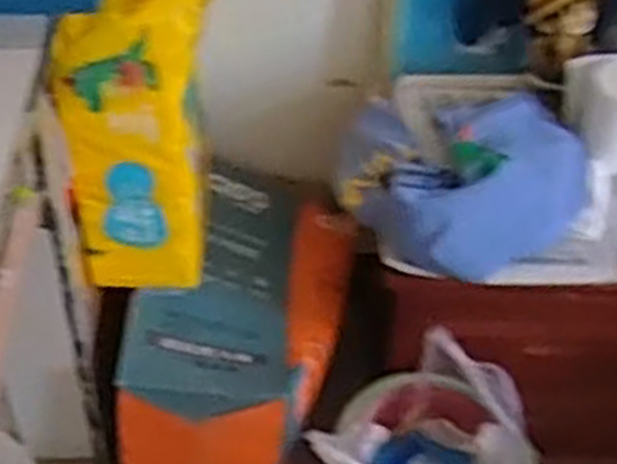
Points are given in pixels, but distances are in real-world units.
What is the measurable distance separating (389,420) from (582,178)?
0.404 metres

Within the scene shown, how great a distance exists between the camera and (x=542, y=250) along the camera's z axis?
1.222 metres

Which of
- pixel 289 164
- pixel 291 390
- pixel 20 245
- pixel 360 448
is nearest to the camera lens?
pixel 20 245

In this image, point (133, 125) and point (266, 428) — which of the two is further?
point (266, 428)

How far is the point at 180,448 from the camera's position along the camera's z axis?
1.301m

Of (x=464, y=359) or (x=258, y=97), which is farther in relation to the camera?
(x=258, y=97)

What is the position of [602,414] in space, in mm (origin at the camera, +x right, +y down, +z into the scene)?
(440, 274, 1590)

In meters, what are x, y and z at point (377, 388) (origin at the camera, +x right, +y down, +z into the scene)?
(0.092, 0.211, 1.420)

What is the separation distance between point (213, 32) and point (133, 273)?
356 mm

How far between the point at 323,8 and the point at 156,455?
618 mm

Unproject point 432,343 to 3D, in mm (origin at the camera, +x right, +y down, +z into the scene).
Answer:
(154, 139, 1311)

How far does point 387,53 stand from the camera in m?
1.425

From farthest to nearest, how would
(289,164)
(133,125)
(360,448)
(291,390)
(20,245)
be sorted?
(289,164) → (360,448) → (291,390) → (133,125) → (20,245)

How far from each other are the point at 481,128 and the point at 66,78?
503 mm

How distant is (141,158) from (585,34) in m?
0.582

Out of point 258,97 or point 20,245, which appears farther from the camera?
point 258,97

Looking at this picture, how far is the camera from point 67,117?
1114 millimetres

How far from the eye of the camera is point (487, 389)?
1252 mm

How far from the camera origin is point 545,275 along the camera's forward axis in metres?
1.200

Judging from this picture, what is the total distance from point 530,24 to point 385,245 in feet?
1.206

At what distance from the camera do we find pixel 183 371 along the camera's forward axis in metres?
1.217

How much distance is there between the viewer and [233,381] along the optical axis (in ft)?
4.005

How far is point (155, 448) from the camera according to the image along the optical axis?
1295 millimetres
